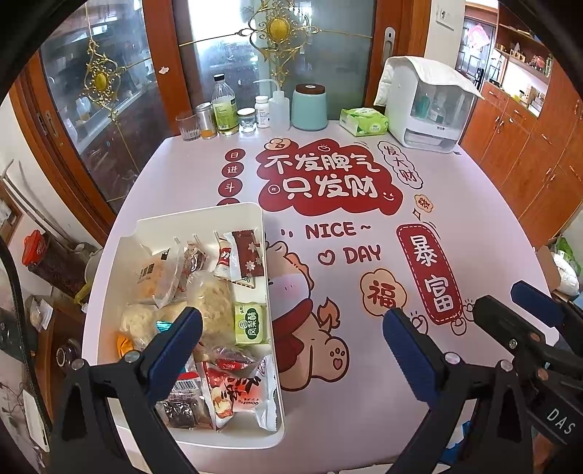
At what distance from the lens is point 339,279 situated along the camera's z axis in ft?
1.15

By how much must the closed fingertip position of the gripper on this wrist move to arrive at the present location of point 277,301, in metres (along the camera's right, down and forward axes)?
(-0.020, 0.047, 0.201)

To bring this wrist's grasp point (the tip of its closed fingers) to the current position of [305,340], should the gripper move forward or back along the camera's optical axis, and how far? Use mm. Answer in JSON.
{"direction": "forward", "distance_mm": 167}

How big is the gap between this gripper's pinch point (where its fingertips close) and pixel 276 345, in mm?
194

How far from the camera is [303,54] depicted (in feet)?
1.65

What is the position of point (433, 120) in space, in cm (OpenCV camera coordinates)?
(42.9, -38.0, 48.9)

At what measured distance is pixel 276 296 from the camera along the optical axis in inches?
13.22

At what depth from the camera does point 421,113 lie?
19.05 inches

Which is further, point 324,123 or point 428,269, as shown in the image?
point 324,123

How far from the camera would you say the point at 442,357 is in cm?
6.4

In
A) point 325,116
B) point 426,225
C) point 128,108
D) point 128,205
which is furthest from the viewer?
point 128,108

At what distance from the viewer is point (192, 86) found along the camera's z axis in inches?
21.29

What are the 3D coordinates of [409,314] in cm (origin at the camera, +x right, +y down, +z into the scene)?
(19.0, 10.8, 31.2)

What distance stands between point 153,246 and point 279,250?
0.772 feet

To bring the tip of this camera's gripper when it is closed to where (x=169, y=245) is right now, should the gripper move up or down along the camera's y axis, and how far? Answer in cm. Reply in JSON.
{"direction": "up", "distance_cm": 3.8}

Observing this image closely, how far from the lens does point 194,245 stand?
0.35 m

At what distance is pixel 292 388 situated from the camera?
259mm

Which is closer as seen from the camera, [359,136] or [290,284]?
[290,284]

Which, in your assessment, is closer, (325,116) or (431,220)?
(431,220)

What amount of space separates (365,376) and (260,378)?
0.15 metres

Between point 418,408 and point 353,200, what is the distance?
0.41 meters

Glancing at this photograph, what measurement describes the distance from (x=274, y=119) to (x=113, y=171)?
0.79 meters

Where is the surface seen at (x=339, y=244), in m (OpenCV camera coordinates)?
(0.086, -0.004, 0.388)

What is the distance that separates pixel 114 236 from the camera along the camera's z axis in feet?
1.33

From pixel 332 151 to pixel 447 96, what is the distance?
42.2 cm

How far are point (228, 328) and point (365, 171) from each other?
0.46 m

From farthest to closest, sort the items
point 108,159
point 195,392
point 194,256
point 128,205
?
point 108,159
point 128,205
point 194,256
point 195,392
